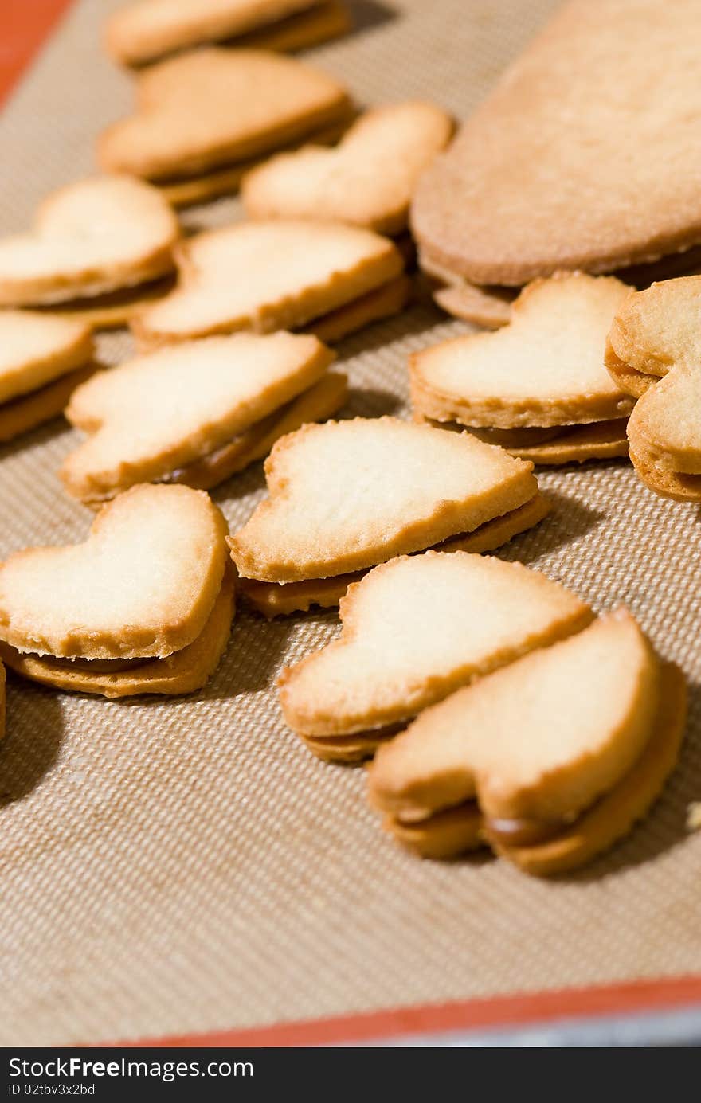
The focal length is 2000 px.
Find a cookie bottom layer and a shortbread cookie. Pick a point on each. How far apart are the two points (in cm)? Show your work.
Cookie bottom layer: at (341, 582), depth ≈ 34.0 cm
Shortbread cookie: at (540, 755), depth ≈ 28.9 cm
Offset in the image plane ≈ 3.8 cm
Depth offset = 34.0 − 28.9 = 5.1 cm
Total distance = √(offset in the image plane² + depth offset²) = √(3.8² + 5.1²) = 6.4 cm
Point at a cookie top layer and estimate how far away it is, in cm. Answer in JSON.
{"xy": [423, 638], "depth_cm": 31.5}
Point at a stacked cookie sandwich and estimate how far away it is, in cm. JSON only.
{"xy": [374, 507], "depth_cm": 34.0}
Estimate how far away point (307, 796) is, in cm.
31.7
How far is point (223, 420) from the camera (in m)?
0.372
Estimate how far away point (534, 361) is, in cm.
35.6
